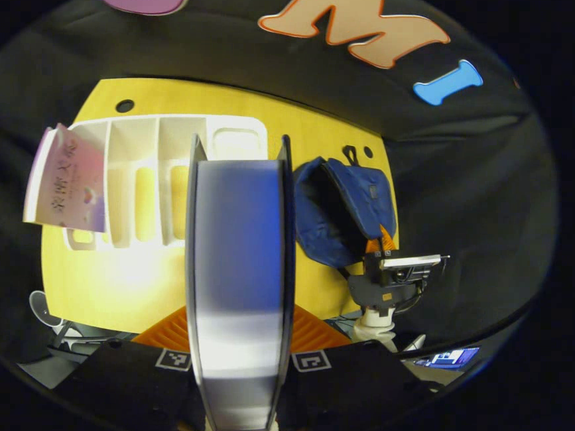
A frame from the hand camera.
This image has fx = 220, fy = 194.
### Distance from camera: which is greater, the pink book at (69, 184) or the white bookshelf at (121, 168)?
That's the white bookshelf.

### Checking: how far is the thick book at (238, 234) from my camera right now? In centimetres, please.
8.0 cm, roughly.

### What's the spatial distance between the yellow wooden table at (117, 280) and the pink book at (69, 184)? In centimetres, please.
About 27.8 cm, straight-line.

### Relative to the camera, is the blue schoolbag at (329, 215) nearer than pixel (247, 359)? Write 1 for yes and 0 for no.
0

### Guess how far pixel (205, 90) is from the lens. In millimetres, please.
That's 484 mm.

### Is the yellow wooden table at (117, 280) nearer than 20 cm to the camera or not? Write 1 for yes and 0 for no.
0

